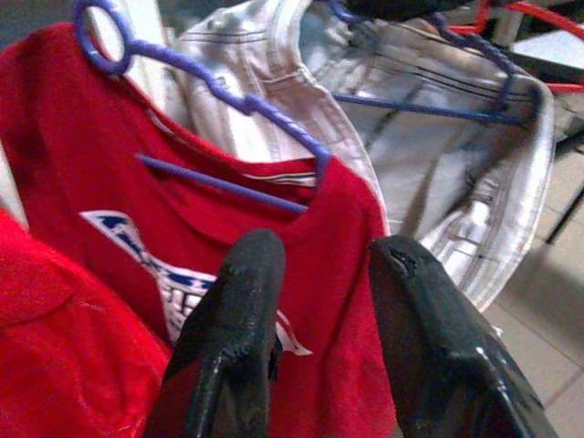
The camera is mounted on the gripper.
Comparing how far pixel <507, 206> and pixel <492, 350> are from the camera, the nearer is pixel <492, 350>.
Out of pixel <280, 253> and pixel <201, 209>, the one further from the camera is pixel <201, 209>.
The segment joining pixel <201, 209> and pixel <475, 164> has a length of 257 mm.
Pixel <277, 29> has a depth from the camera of 255 mm.
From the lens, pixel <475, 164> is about 348 mm away.
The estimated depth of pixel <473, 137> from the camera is 337 mm.
